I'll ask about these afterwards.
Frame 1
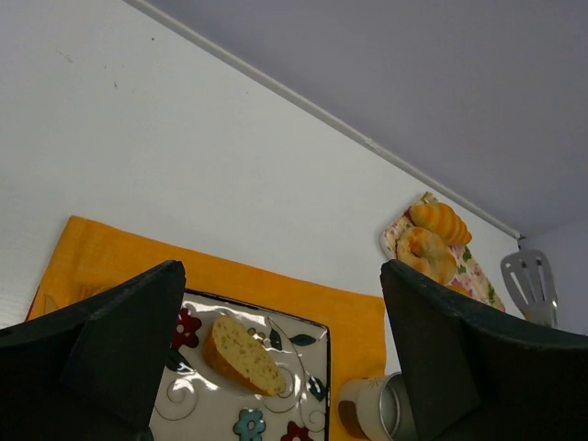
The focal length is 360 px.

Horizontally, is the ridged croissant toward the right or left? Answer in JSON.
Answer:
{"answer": "right"}
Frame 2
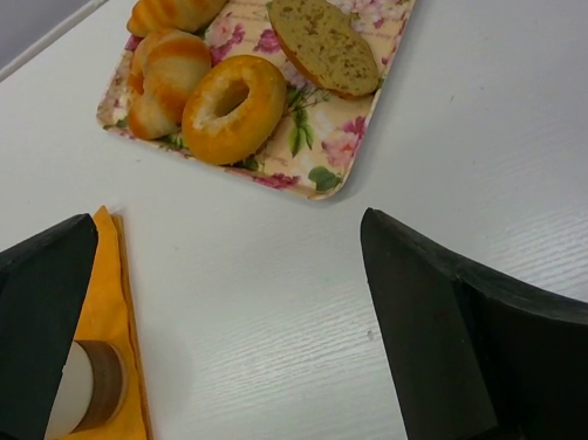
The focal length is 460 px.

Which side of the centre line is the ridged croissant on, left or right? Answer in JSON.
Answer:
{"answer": "left"}
